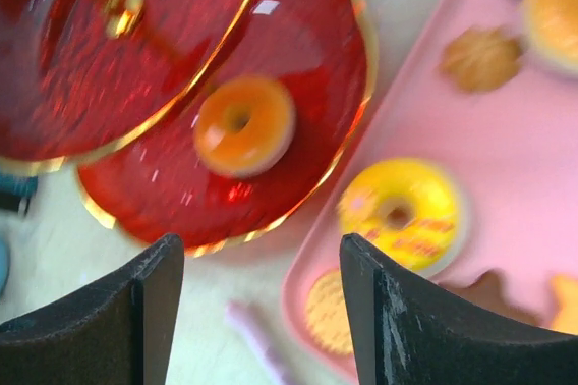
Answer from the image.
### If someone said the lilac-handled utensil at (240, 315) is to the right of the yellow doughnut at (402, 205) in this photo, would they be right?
No

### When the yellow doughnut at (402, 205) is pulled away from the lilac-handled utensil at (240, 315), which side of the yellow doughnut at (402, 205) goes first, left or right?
Right

